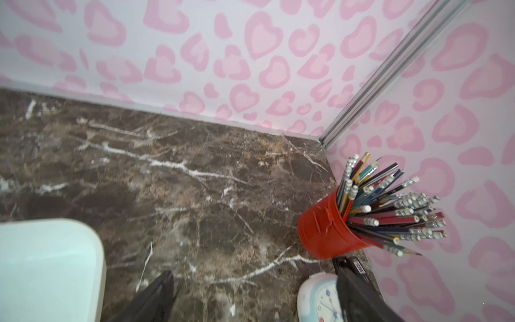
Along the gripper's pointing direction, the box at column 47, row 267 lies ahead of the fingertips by 7 centimeters.
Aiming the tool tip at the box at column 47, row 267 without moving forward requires 24 centimeters to the left and 11 centimeters down.
